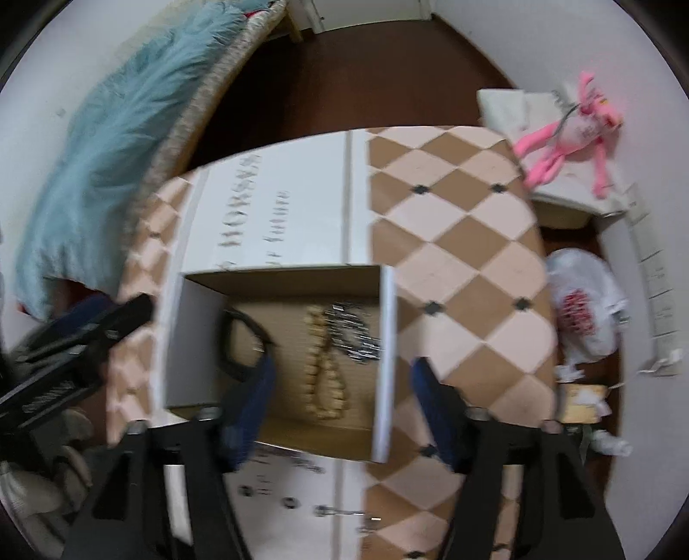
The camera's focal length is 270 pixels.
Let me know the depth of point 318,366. 0.219 meters
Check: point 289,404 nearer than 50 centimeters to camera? yes
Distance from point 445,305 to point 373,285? 0.066 meters
